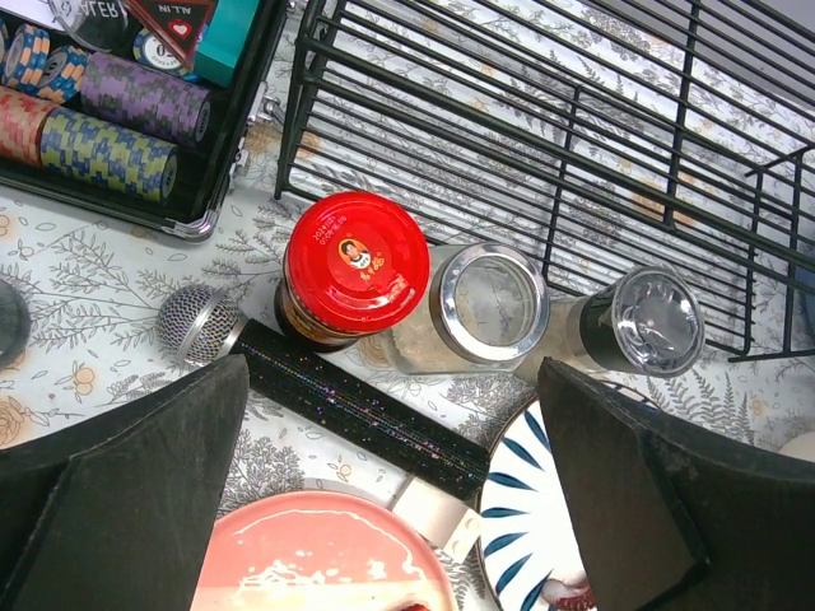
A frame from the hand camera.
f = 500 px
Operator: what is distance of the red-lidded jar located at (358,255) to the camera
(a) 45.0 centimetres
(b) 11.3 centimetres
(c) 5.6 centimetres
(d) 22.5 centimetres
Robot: d
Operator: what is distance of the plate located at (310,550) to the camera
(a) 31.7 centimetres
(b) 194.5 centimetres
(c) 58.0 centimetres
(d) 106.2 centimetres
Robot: a
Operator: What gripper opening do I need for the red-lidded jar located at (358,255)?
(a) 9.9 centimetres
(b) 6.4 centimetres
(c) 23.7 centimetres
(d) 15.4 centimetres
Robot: b
